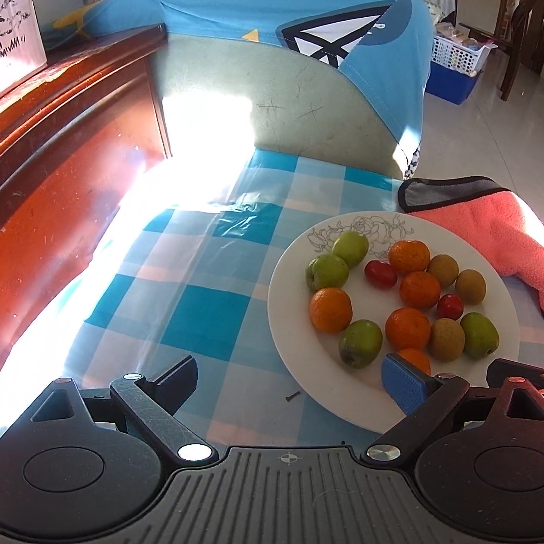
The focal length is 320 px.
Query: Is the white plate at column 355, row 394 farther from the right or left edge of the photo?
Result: Left.
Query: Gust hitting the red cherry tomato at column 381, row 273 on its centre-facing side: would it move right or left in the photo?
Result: Right.
